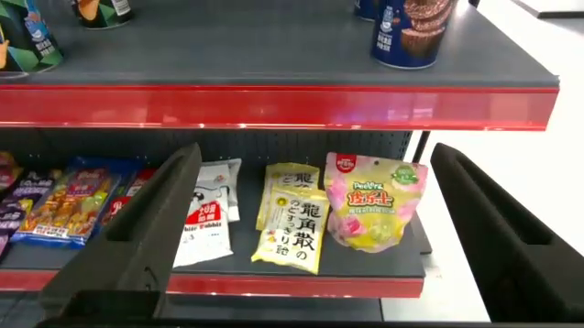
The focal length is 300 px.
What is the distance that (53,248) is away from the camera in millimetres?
622

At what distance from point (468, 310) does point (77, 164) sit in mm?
1251

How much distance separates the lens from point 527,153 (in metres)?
1.521

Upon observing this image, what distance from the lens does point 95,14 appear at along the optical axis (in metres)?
0.368

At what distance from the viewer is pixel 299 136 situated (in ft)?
2.340

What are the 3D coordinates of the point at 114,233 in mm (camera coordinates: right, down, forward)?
(-46, 18, 78)

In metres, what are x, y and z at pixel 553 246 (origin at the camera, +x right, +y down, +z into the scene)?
(0.066, 0.021, 0.076)

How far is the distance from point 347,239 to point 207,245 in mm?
277

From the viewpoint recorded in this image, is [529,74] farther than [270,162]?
No

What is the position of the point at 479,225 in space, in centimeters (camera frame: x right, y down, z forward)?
(5.8, 1.9, 9.2)

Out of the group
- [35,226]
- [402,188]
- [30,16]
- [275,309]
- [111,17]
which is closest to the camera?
[30,16]

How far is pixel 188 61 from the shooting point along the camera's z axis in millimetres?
303

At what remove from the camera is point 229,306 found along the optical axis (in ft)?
3.016

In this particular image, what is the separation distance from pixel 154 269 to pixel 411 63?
0.275 metres

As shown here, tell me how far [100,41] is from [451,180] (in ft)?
1.348

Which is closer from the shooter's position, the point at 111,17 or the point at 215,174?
the point at 111,17

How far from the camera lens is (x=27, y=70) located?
27.9cm

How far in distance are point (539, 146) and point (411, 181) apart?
4.965 ft

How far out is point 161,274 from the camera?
8.8cm

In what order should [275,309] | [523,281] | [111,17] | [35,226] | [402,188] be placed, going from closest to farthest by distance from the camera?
[523,281], [111,17], [402,188], [35,226], [275,309]

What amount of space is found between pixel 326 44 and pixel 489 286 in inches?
11.45

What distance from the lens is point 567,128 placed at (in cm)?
164.2

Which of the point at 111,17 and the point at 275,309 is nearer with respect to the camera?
the point at 111,17
